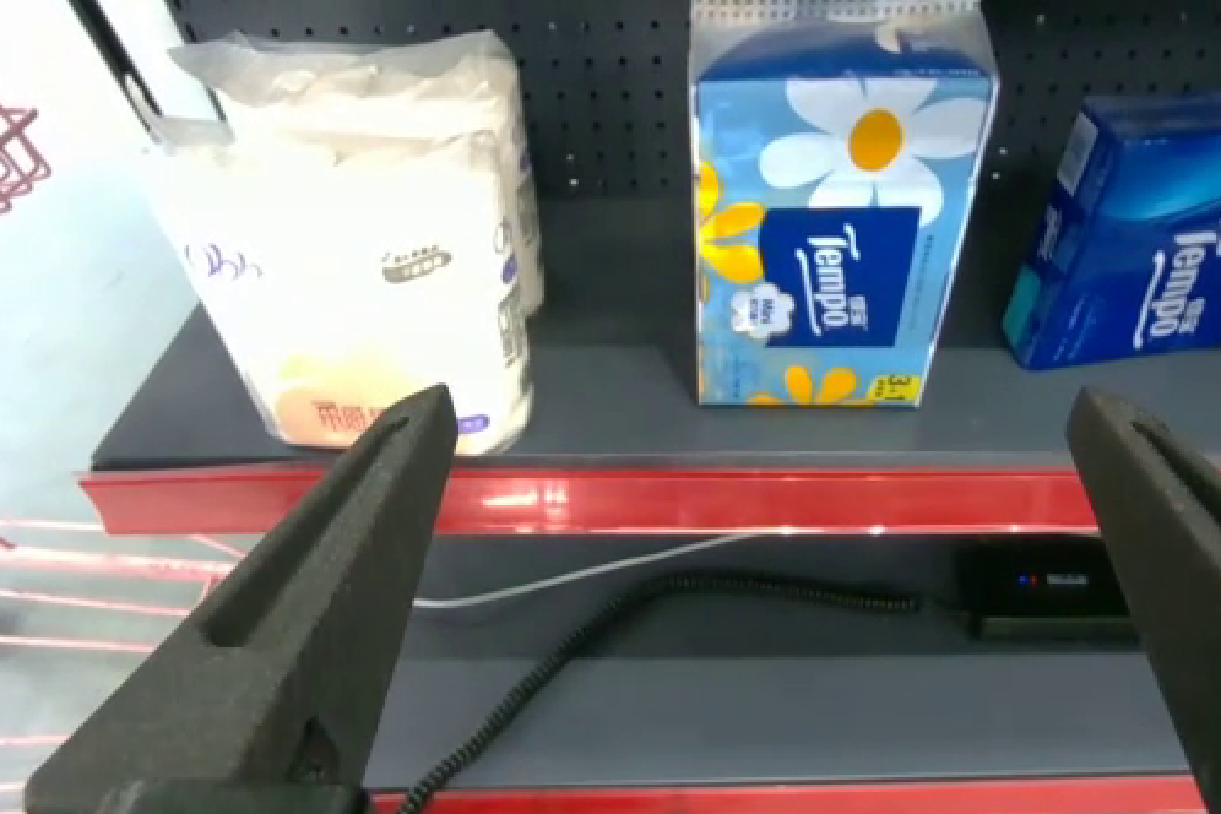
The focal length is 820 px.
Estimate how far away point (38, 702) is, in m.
0.785
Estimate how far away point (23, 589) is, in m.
0.847
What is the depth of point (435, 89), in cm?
43.5
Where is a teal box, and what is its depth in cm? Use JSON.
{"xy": [842, 106], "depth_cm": 35.6}
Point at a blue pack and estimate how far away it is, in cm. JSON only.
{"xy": [1197, 172], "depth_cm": 42.2}
